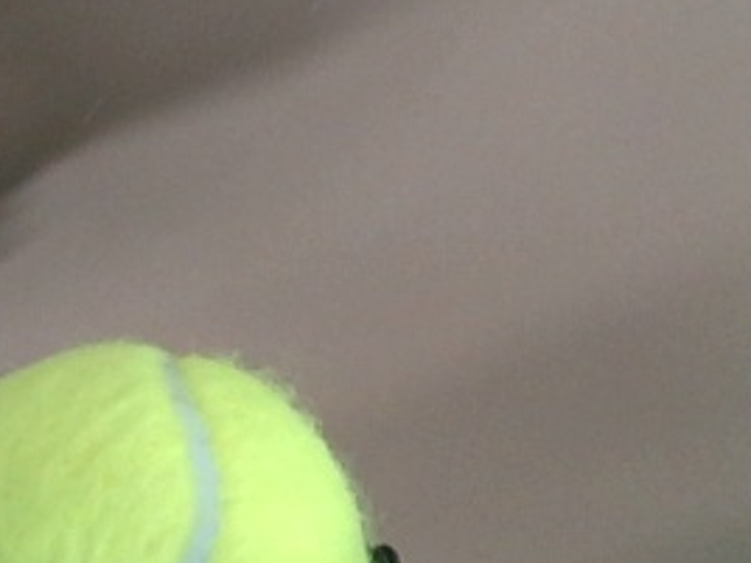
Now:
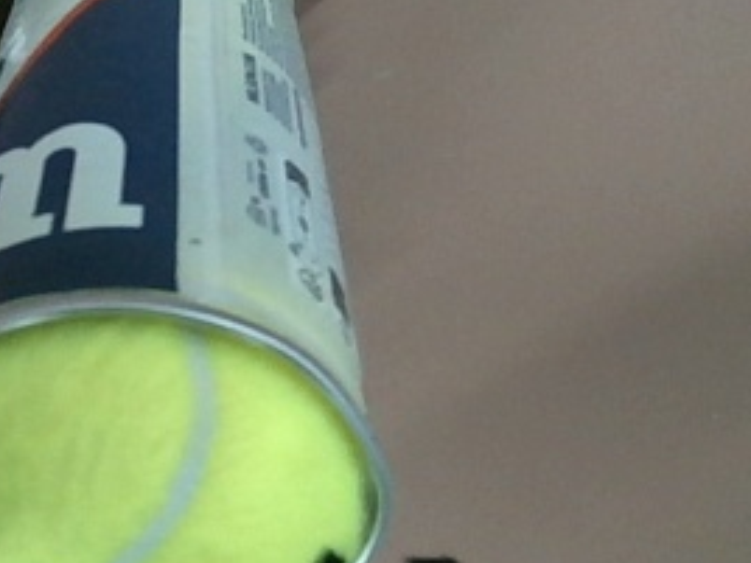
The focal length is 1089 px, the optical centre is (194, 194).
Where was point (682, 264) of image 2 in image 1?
hidden
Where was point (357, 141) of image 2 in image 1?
[57, 301]
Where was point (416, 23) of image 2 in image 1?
[109, 218]
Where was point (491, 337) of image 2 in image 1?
hidden
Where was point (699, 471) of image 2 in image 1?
out of view
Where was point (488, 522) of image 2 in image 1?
out of view
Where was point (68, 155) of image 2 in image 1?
out of view
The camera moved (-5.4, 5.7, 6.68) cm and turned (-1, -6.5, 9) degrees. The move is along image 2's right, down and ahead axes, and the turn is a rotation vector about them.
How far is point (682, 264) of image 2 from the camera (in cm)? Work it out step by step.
Match in image 1: hidden, so can't triangulate
Depth ≈ 40.4 cm
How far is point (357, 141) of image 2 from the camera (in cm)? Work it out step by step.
Match in image 1: (57, 301)
Lens distortion: small
Without the rotation = (57, 301) rotated by (1, 6.5, -9) degrees = (198, 292)
Shift in x = 198 - 357 = -159 px
Pixels from centre = 198 - 194 = 4 px
Depth = (focal length × move right - pixels from centre × move ahead) / shift = (1089 × (-5.4) - 4 × 6.68) / (-159) = (-5880.6 - 26.72) / (-159) = -5907.32 / (-159) = 37.2 cm
